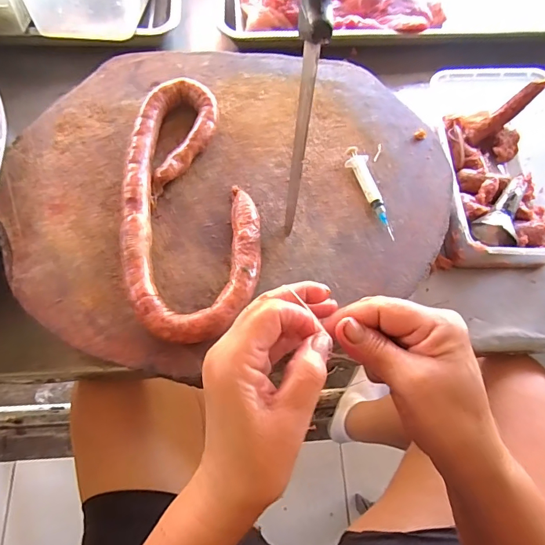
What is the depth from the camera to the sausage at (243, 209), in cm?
40.6
